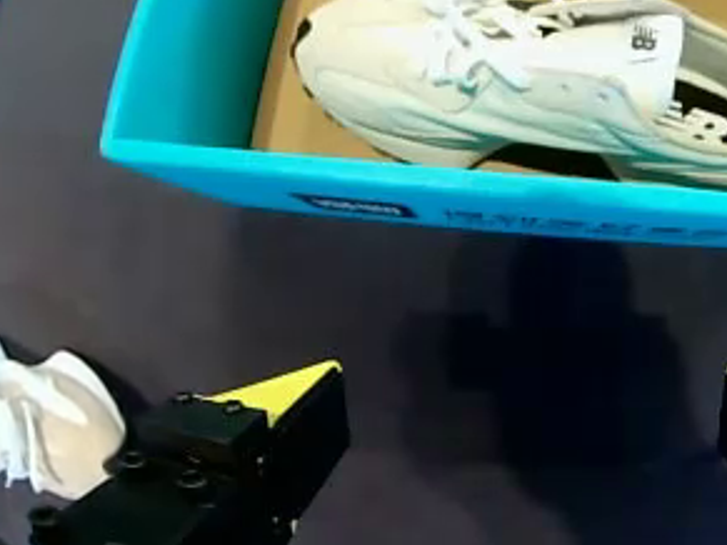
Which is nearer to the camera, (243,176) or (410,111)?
(243,176)

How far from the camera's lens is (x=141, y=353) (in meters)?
0.366

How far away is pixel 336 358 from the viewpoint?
0.330m

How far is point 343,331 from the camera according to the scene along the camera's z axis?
328 mm

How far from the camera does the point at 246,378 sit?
0.345m

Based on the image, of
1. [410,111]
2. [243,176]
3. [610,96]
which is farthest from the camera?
[410,111]

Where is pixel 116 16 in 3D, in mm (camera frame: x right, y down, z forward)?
(-232, -198, 383)

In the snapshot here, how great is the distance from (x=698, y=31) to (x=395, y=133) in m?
0.166

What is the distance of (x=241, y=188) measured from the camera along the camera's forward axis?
0.251 metres

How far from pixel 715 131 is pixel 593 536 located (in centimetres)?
26.7

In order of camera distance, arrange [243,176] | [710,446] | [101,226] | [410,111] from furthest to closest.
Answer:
[101,226], [710,446], [410,111], [243,176]

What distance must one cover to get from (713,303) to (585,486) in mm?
143

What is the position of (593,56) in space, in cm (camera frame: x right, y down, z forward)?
(9.2, -8.9, 18.8)

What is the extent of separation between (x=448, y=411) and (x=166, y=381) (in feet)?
0.658

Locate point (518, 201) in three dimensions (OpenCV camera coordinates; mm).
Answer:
(54, -25, 178)

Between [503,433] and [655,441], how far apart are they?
9.7 cm

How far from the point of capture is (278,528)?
86 mm

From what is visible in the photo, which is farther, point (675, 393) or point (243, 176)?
point (675, 393)

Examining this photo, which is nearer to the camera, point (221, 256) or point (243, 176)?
point (243, 176)

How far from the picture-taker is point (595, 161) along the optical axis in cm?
25.4

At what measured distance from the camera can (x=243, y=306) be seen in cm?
34.5

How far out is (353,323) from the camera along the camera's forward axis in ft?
1.073
